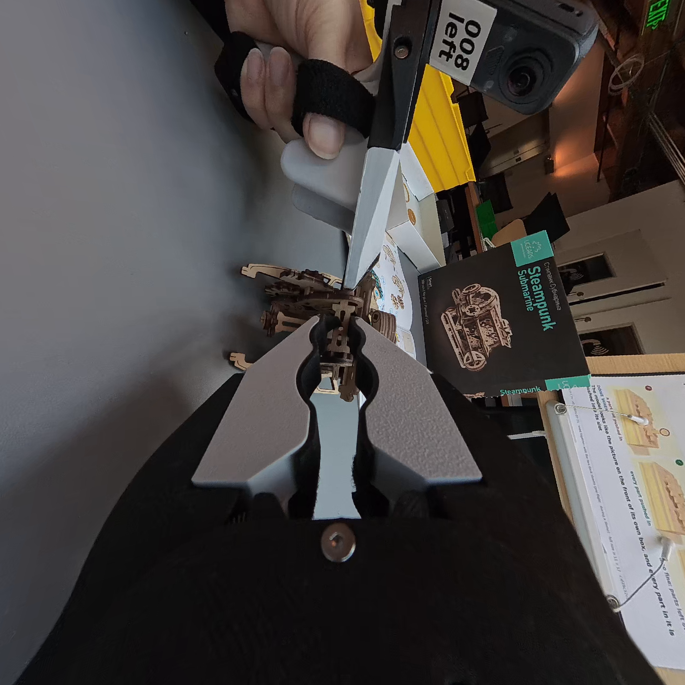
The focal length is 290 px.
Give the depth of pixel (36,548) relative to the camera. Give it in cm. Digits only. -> 8.4
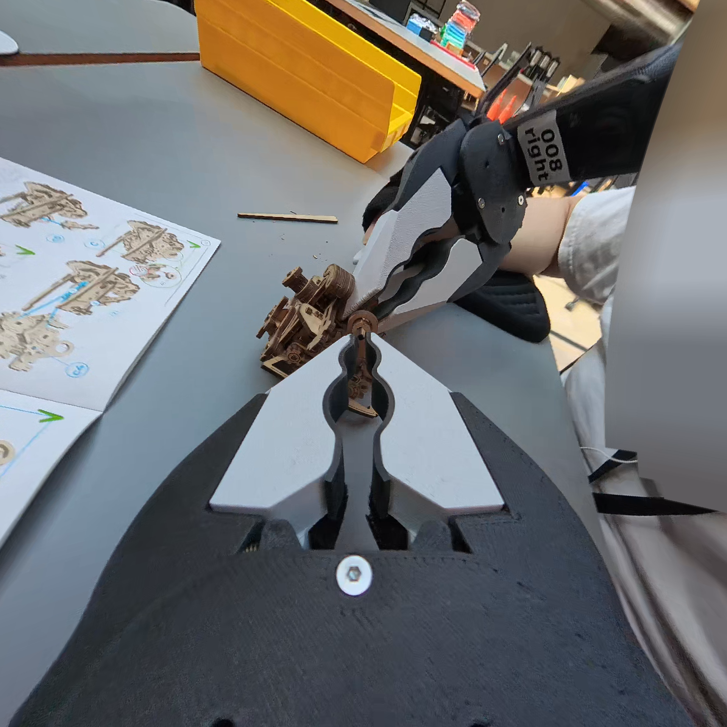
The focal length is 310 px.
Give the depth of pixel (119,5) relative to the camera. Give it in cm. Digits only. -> 44.1
